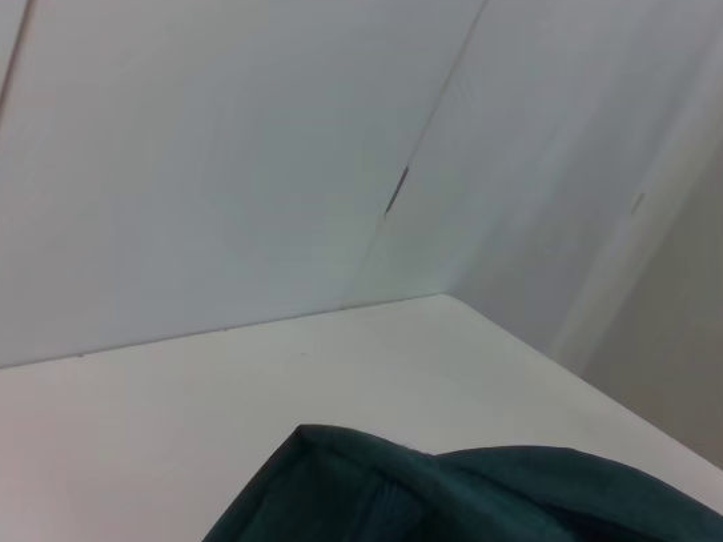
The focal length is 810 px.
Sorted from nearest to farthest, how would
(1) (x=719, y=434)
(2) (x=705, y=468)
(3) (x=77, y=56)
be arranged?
(3) (x=77, y=56), (2) (x=705, y=468), (1) (x=719, y=434)

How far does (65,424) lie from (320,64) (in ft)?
0.879

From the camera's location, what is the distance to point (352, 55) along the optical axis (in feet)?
1.782

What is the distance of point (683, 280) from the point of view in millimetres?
1644

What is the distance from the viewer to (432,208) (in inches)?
29.97

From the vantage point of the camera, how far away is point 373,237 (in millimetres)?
705

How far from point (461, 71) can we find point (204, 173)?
0.881 ft

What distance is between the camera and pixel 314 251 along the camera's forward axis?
64.3 cm

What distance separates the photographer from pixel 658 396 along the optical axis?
168.3cm

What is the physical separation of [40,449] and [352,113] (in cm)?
30.3

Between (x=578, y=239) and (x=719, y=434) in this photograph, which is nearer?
(x=578, y=239)

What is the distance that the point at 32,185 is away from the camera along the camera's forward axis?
1.327 feet

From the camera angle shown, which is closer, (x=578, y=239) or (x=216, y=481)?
(x=216, y=481)

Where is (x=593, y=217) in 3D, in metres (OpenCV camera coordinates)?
(0.332, -0.077, 1.173)

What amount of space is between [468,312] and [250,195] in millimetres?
407

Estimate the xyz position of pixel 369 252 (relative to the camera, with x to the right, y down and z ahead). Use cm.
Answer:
(0.7, -1.6, 71.3)

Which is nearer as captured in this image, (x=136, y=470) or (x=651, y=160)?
(x=136, y=470)

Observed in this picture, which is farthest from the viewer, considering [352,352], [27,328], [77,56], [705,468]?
[705,468]

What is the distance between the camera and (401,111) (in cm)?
62.7

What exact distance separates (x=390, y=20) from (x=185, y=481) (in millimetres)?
328

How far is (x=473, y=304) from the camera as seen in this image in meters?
0.992

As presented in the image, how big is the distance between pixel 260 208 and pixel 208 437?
159 mm

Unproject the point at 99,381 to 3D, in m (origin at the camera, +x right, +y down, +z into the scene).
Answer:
(-0.161, 0.068, 0.497)
